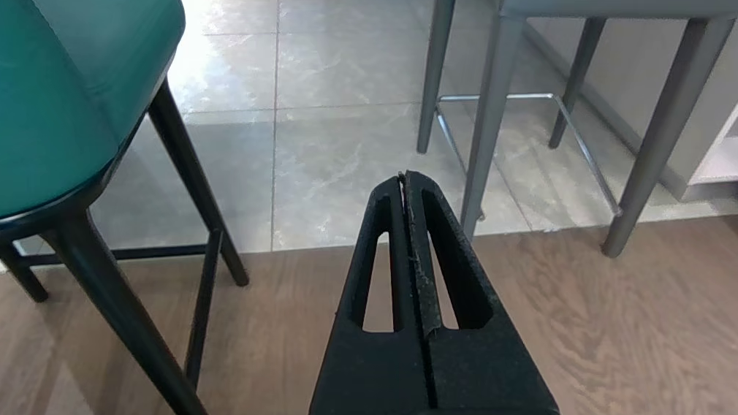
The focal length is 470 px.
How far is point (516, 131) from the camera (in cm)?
146.9
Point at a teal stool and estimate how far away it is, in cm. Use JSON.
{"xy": [37, 42], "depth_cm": 29.7}
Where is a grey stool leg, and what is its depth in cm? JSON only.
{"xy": [706, 31], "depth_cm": 75.2}
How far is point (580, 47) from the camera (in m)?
1.205
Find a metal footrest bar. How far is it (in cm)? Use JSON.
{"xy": [602, 183], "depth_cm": 106.9}
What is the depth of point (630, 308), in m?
0.985
